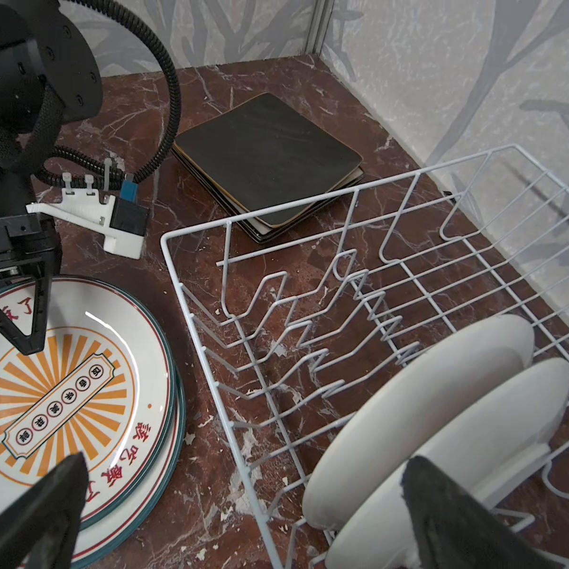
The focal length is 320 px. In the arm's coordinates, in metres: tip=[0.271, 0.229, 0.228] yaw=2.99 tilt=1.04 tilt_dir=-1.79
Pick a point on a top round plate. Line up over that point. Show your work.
Top round plate: at (73, 394)
Going straight down, the gripper lands at: (209, 494)
Error right in the picture: about -0.128 m
Error up in the picture: about 0.075 m
Picture right, in the arm's axes = (cos(yaw), sin(yaw)) = (cos(2.99), sin(2.99)) = (-0.989, 0.151)
Picture up, in the arm's axes = (-sin(yaw), cos(yaw)) = (-0.151, -0.989)
Move = error right * picture right + error up * picture up = -0.128 * (-0.989, 0.151) + 0.075 * (-0.151, -0.989) = (0.115, -0.094) m
Target = tip + move = (0.271, 0.229) + (0.115, -0.094) = (0.386, 0.135) m
Length of the move = sqrt(0.115^2 + (-0.094)^2) = 0.149 m
Lined up before the move (within 0.02 m)? 0.149 >= 0.02, so no
